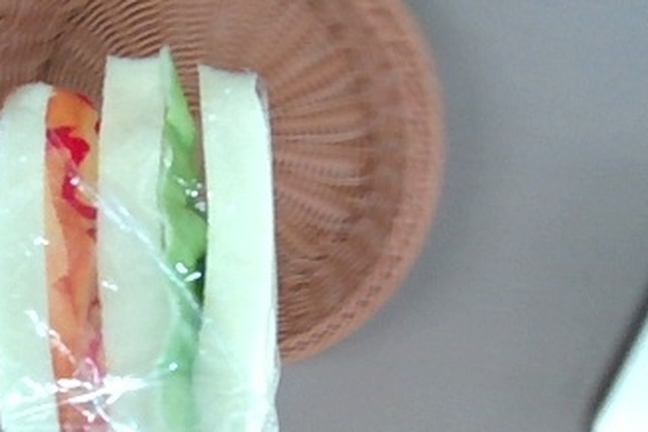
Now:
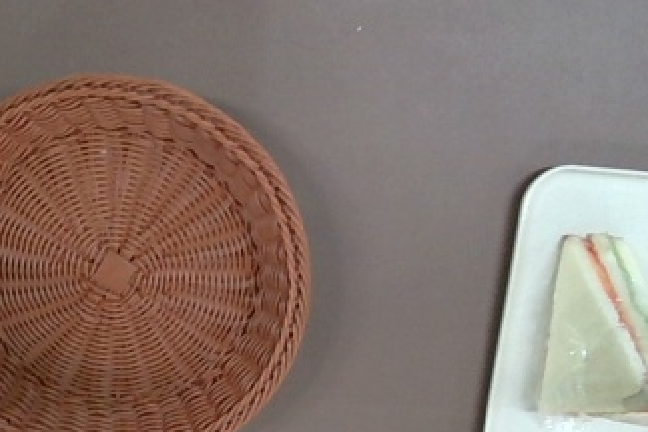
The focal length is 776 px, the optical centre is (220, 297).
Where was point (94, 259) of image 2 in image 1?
hidden
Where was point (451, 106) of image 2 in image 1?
out of view
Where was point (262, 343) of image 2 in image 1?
[361, 257]
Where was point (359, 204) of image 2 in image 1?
[518, 103]
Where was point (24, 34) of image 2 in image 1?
out of view
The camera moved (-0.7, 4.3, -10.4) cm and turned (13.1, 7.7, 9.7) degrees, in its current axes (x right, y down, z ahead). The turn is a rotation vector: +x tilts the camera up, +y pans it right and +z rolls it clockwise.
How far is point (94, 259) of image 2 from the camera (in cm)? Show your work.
Same point in image 1: hidden, so can't triangulate
Estimated depth ~ 60.0 cm
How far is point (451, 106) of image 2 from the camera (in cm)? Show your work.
Same point in image 1: out of view, so can't triangulate
Estimated depth ~ 58.2 cm
